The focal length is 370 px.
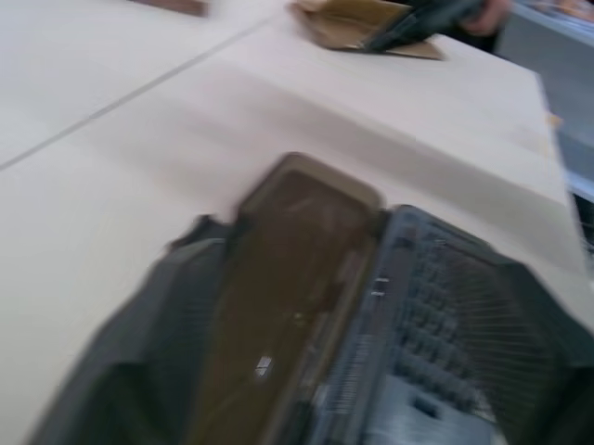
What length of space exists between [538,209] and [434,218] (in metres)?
0.153

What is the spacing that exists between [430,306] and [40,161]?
25.7 cm

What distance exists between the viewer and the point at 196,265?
0.083m

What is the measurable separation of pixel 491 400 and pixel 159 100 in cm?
31.3

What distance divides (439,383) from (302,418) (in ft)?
0.242

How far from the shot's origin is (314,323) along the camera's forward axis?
7.49 inches

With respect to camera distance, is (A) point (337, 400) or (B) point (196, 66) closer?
(A) point (337, 400)

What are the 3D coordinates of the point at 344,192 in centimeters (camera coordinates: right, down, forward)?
(3.5, -2.3, 26.8)

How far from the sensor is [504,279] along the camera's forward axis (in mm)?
75

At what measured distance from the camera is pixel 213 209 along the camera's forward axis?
23.6 cm

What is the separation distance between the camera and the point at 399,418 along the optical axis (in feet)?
0.546

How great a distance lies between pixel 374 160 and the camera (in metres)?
0.325

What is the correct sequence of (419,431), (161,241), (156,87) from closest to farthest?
(419,431) → (161,241) → (156,87)

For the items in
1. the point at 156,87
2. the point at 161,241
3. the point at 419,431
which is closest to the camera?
the point at 419,431

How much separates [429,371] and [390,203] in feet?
0.457

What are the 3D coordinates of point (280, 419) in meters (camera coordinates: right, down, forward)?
(-0.007, 0.084, 0.156)

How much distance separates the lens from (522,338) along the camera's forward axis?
67 mm

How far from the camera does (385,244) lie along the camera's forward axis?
0.239 meters

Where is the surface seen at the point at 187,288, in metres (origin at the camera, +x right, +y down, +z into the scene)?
(-0.023, 0.013, 0.075)

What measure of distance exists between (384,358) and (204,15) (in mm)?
449

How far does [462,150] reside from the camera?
1.255ft

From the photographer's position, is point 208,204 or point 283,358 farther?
point 208,204

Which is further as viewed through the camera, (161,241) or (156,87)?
(156,87)
